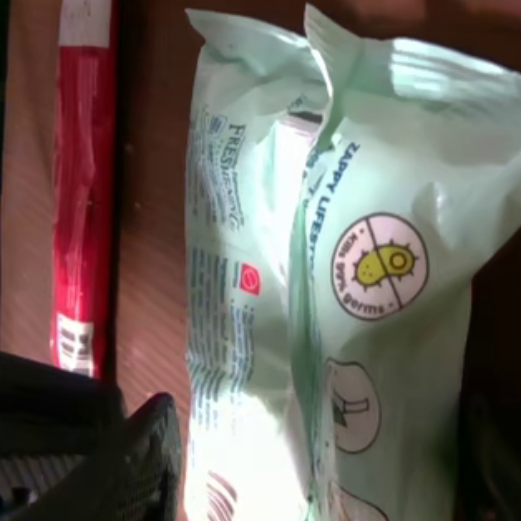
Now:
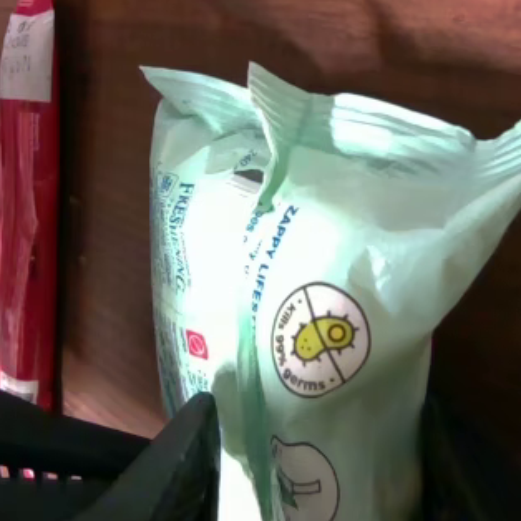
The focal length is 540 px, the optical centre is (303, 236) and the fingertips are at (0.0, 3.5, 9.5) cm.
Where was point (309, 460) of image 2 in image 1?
[359, 380]
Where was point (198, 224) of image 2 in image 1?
[250, 164]
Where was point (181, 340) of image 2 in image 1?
[233, 276]
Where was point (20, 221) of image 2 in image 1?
[78, 167]
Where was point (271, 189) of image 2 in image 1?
[330, 128]
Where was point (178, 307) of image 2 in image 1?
[234, 244]
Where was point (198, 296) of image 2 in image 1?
[251, 232]
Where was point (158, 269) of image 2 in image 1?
[208, 209]
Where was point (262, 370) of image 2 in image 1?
[319, 299]
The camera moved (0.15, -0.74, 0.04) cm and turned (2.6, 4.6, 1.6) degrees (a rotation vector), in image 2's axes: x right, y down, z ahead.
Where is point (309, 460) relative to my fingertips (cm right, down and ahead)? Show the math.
Same point in image 1: (359, 380)
Lens distortion: small
With the camera's turn undone = (359, 380) rotated by (-2.6, -4.6, -1.6) degrees = (320, 405)
Shift in y = 405 − 460 = -55 px
Pixels from centre = 405 − 236 = 169 px
Depth = (focal length × move down − pixels from centre × move ahead) / shift = (540 × (-0.74) − 169 × 0.04) / (-55) = (-399.6 − 6.76) / (-55) = -406.36 / (-55) = 7.4 cm
Right of the camera = (x − centre x) × depth / focal length = (309 − 303) × 7.4 / 540 = 0.1 cm
Down from the camera = (y − centre y) × depth / focal length = (460 − 236) × 7.4 / 540 = 3.1 cm
Offset = (right, down, depth) − fingertips = (0.1, 3.1, 7.4) − (0.0, 3.5, 9.5) = (0.1, -0.4, -2.1) cm
Would the fingertips close on that exact spot? maybe
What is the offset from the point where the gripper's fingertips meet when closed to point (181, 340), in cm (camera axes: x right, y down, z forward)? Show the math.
Same point in image 1: (233, 276)
Lens distortion: small
With the camera's turn undone = (233, 276) rotated by (-2.6, -4.6, -1.6) degrees = (189, 304)
Shift in y = 304 − 340 = -36 px
Pixels from centre = 304 − 236 = 68 px
Depth = (focal length × move down − pixels from centre × move ahead) / shift = (540 × (-0.74) − 68 × 0.04) / (-36) = (-399.6 − 2.72) / (-36) = -402.32 / (-36) = 11.2 cm
Right of the camera = (x − centre x) × depth / focal length = (181 − 303) × 11.2 / 540 = -2.5 cm
Down from the camera = (y − centre y) × depth / focal length = (340 − 236) × 11.2 / 540 = 2.2 cm
Offset = (right, down, depth) − fingertips = (-2.5, 2.2, 11.2) − (0.0, 3.5, 9.5) = (-2.5, -1.3, 1.7) cm
Would the fingertips close on that exact spot? no
